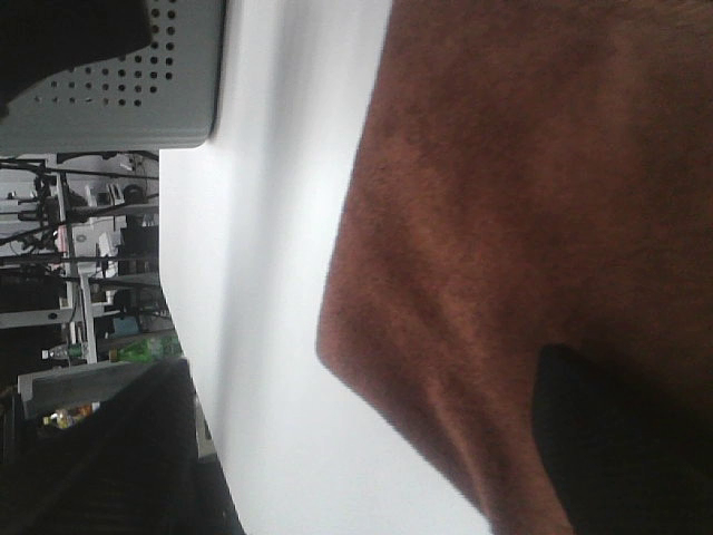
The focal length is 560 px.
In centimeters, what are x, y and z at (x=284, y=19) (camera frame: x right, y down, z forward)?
(-3.8, -12.1, 29.8)

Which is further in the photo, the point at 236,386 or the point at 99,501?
the point at 236,386

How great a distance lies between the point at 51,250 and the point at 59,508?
353.1 cm

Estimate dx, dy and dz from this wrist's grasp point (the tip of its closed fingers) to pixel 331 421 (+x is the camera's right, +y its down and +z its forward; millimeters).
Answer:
(-13, 57, 163)

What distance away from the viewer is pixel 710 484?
68 mm

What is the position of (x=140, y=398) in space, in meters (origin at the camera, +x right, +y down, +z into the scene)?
(-0.037, 0.026, 0.097)

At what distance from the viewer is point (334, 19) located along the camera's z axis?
0.250m

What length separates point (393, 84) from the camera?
172mm

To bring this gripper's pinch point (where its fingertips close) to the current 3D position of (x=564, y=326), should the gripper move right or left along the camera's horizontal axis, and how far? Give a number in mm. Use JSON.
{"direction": "right", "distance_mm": 48}

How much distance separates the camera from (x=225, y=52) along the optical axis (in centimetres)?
40.1

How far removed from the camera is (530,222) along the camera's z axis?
134mm

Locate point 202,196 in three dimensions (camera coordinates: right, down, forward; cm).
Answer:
(-13.9, -4.7, 50.4)

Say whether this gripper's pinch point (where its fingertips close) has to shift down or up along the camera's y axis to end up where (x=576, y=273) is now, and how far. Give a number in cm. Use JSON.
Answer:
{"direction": "up", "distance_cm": 2.6}

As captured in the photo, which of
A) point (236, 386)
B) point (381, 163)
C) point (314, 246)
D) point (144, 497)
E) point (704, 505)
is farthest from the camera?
point (236, 386)

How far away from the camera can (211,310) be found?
499mm

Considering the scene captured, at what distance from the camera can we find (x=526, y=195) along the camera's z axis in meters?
0.135

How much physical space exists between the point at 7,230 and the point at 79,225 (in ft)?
1.487

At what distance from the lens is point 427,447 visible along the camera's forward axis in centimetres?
17.2

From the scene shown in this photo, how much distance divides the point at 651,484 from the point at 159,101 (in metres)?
0.386

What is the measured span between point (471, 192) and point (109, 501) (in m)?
0.107

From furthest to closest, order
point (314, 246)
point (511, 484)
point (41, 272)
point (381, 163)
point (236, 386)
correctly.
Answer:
point (41, 272) → point (236, 386) → point (314, 246) → point (381, 163) → point (511, 484)

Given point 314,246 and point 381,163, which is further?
point 314,246

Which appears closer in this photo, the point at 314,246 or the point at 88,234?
the point at 314,246

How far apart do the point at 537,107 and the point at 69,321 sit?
3283 mm

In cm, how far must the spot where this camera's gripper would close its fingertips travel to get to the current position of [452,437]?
5.5

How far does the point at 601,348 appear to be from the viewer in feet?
0.404

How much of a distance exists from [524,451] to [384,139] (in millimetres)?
98
